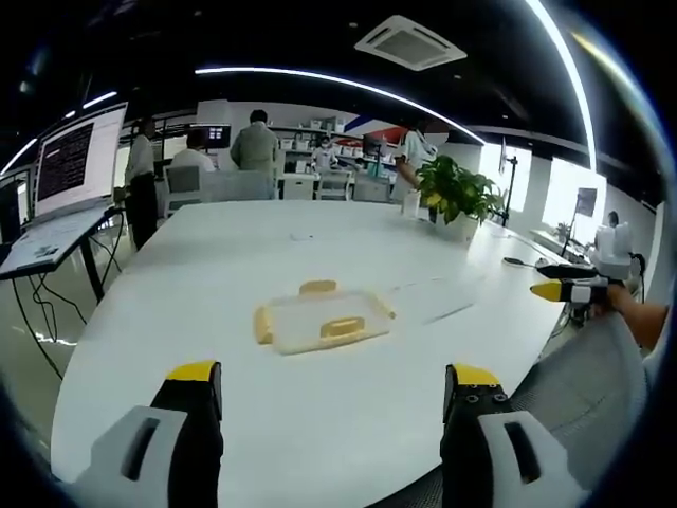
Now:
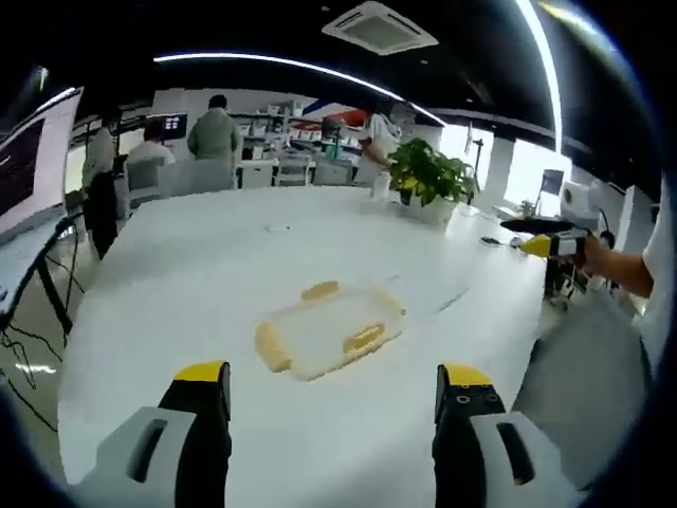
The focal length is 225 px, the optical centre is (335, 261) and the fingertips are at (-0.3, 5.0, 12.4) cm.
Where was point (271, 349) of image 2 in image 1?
[261, 327]
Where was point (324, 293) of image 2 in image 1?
[320, 290]
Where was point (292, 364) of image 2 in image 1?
[274, 339]
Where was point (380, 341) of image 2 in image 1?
[361, 335]
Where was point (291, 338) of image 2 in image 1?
[279, 321]
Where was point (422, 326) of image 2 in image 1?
[409, 330]
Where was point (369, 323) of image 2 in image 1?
[349, 316]
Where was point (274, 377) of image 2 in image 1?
[258, 348]
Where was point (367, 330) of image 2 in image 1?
[345, 321]
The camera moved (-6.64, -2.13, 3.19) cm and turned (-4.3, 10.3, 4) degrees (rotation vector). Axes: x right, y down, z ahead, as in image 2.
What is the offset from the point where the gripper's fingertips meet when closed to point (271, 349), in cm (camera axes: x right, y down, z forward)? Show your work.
In image 1: (261, 327)
Lens distortion: small
Without the rotation = (261, 327) rotated by (4.3, -10.3, -4) degrees = (220, 320)
Disparity in x = 220 - 271 = -51 px
Pixels from centre = 220 - 335 = -115 px
Depth = (focal length * move right - pixels from centre * move ahead) / disparity = (225 * (-6.64) - (-115) * 3.19) / (-51) = (-1494 - (-366.85)) / (-51) = -1127.15 / (-51) = 22.1 cm
Right of the camera ~ -6.8 cm
Down from the camera ~ 9.4 cm
From the fingertips = (right, down, depth) - fingertips = (-6.8, 9.4, 22.1) - (-0.3, 5.0, 12.4) = (-6.5, 4.4, 9.7) cm
If I closed now, would that point be between the fingertips? no
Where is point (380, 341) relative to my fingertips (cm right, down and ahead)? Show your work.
In image 1: (361, 335)
Lens distortion: small
Without the rotation = (361, 335) rotated by (4.3, -10.3, -4) degrees = (325, 316)
Disparity in x = 325 - 380 = -55 px
Pixels from centre = 325 - 335 = -10 px
Depth = (focal length * move right - pixels from centre * move ahead) / disparity = (225 * (-6.64) - (-10) * 3.19) / (-55) = (-1494 - (-31.9)) / (-55) = -1462.1 / (-55) = 26.6 cm
Right of the camera ~ 5.7 cm
Down from the camera ~ 9.9 cm
From the fingertips = (right, down, depth) - fingertips = (5.7, 9.9, 26.6) - (-0.3, 5.0, 12.4) = (6.0, 4.9, 14.2) cm
If I closed now, would that point be between the fingertips? no
